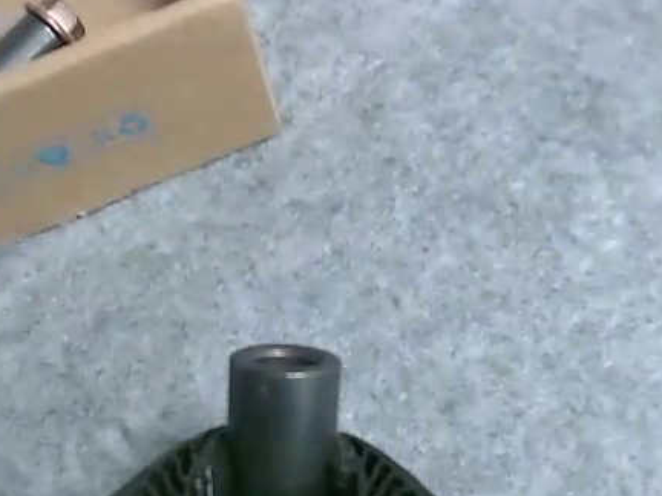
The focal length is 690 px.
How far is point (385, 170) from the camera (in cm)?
19.1
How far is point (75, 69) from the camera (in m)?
0.164
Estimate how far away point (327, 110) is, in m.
0.204
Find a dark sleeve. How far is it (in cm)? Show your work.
Position in the image: (278, 411)
Edges: (231, 458), (333, 462)
Span in pixels = √((333 − 231)² + (462 − 458)²) = 102 px
Real span ≈ 1.7 cm
Distance from the camera = focal length × real span ÷ span in pixels = 690 × 1.7 ÷ 102 = 11.5 cm
